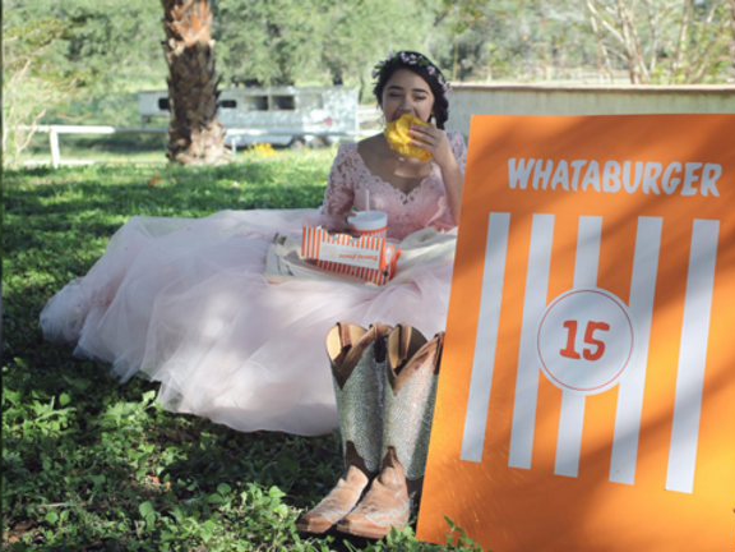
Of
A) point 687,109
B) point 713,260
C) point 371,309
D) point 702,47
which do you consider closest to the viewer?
point 713,260

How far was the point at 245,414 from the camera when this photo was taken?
10.1 ft

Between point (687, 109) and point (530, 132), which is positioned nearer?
point (530, 132)

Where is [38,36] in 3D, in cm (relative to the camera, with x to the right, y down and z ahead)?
(-663, -484, 1744)

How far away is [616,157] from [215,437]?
170 centimetres

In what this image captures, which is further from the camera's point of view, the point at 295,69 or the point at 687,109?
the point at 295,69

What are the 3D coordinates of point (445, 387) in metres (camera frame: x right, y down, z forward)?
(0.21, 0.30, 2.24)

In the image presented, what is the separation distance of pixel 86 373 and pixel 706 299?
263 cm

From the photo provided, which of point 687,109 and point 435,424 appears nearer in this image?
point 435,424

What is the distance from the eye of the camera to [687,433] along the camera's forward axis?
1.99m

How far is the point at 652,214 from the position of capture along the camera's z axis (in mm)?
2079

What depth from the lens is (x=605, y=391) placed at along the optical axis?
2072 millimetres

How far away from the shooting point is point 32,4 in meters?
24.5

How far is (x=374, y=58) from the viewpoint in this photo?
27.0 m

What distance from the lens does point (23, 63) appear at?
1725cm

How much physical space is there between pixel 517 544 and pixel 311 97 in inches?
1053

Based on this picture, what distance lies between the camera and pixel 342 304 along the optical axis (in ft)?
10.9

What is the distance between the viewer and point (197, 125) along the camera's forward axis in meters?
11.5

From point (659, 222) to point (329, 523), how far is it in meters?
1.15

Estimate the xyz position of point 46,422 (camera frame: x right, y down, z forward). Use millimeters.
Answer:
(-1169, 533, 3148)

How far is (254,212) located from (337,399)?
2542mm

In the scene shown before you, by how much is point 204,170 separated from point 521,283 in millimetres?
8587

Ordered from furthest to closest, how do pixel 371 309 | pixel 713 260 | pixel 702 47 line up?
pixel 702 47 → pixel 371 309 → pixel 713 260
